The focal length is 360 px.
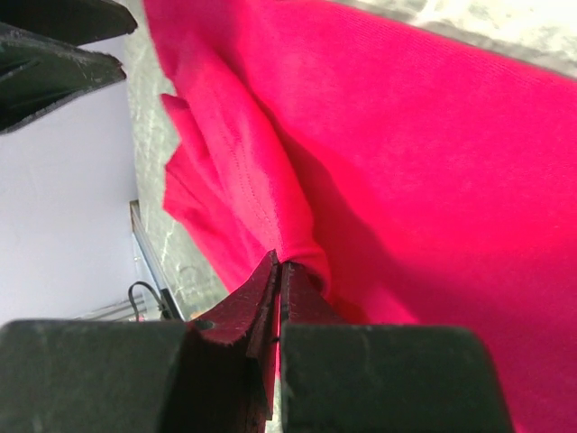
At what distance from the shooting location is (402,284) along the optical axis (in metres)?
0.138

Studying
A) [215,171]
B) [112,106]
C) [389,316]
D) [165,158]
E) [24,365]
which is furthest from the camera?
[112,106]

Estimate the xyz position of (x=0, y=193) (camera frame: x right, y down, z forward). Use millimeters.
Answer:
(-442, -32, 525)

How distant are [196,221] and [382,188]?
0.612ft

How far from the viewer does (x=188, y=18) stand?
216 mm

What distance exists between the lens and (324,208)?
16.4 cm

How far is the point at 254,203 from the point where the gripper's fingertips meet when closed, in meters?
0.032

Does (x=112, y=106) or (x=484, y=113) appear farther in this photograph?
(x=112, y=106)

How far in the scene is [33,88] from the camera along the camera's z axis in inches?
6.91

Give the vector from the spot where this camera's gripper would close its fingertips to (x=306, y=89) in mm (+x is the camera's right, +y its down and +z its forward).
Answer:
(10, -72, 3)

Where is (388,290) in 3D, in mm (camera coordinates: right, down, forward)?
(38, 31, 145)

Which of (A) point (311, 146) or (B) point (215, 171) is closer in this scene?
(A) point (311, 146)

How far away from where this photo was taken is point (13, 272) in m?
0.620

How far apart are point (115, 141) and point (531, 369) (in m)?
0.605

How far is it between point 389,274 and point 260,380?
0.295 ft

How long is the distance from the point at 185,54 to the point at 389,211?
16.5cm

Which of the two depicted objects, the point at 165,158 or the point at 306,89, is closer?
the point at 306,89

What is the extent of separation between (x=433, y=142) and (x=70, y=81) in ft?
0.569

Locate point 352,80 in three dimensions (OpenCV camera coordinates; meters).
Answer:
(0.022, -0.050, 0.133)

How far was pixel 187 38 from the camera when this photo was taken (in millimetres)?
218

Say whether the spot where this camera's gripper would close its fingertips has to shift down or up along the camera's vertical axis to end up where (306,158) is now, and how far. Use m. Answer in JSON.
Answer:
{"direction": "up", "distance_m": 0.045}

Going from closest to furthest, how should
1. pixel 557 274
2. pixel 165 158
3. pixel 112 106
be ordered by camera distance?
1. pixel 557 274
2. pixel 165 158
3. pixel 112 106

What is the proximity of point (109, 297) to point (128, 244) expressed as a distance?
163 millimetres

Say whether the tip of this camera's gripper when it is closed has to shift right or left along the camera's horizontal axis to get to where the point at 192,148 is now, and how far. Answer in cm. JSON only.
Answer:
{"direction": "left", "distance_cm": 6.1}

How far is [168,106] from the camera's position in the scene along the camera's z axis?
23.4 cm

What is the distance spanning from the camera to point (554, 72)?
3.39 inches

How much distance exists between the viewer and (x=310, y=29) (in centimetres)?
14.1
